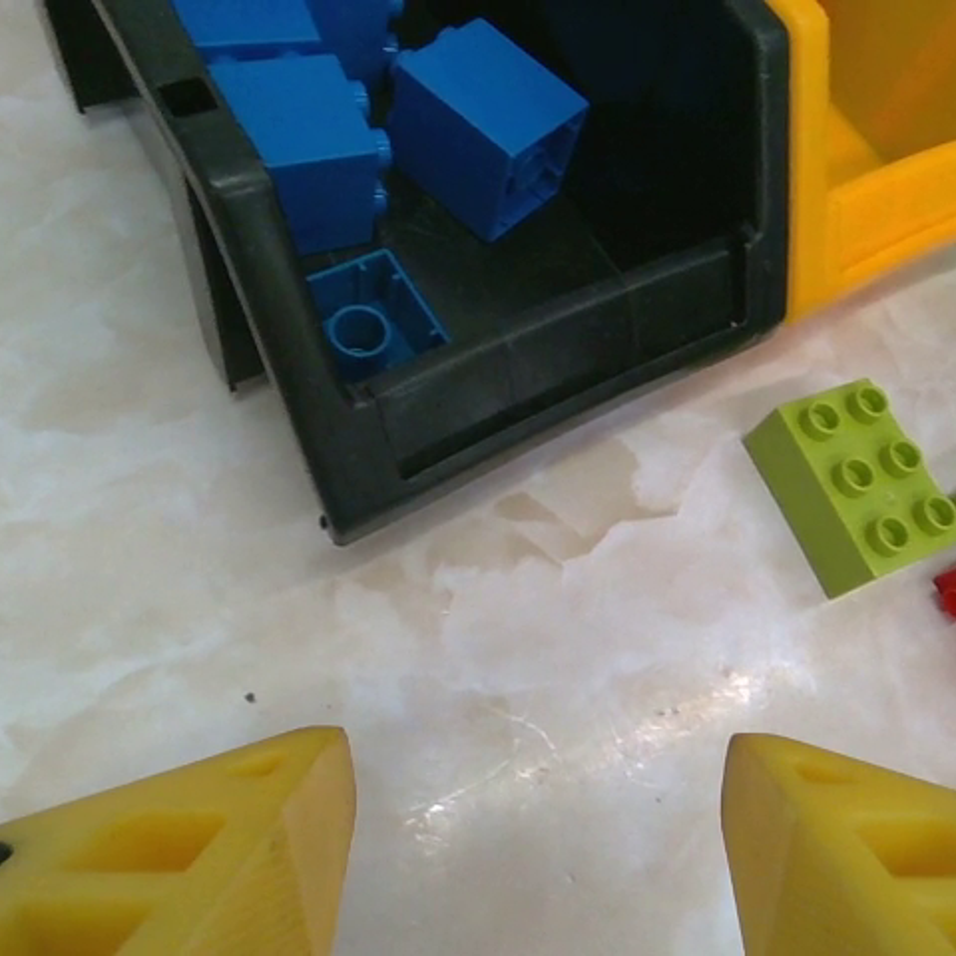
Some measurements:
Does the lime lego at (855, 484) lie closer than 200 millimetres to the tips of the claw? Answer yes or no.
Yes.
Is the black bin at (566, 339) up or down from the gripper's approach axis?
up
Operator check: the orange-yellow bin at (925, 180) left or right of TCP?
right
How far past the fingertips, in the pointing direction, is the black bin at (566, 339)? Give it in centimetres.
8.8
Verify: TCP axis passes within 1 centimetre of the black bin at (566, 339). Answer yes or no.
No.
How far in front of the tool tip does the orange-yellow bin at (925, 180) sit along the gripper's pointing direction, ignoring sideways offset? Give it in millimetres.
152
